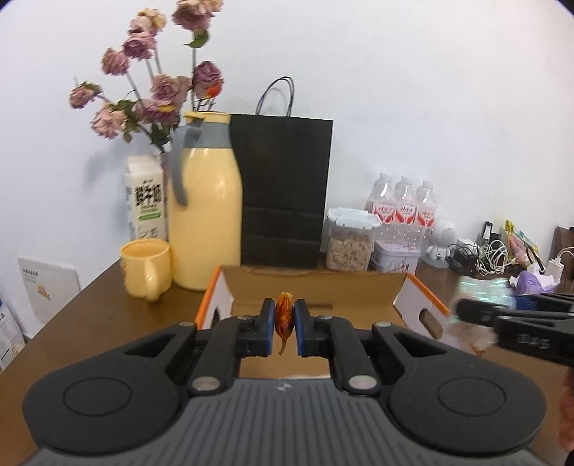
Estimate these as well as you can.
Q1. Estimate how far from the lens the open cardboard box at x=315, y=287 is. A rough figure will do. Answer in a sentence.
A1. The open cardboard box at x=315, y=287 appears at a camera distance of 43 centimetres.

Q2. Estimate how far from the lens the surface at x=174, y=284 is. A rough figure will do. Answer in a sentence.
A2. The surface at x=174, y=284 appears at a camera distance of 47 centimetres.

Q3. Estimate how far from the lens the surface at x=153, y=328 is. A rough figure will do. Answer in a sentence.
A3. The surface at x=153, y=328 appears at a camera distance of 34 centimetres.

Q4. Estimate how far from the lens the surface at x=164, y=185 is. A rough figure will do. Answer in a sentence.
A4. The surface at x=164, y=185 appears at a camera distance of 52 centimetres.

Q5. Estimate how far from the lens the surface at x=230, y=37 is. A rough figure will do. Answer in a sentence.
A5. The surface at x=230, y=37 appears at a camera distance of 53 centimetres.

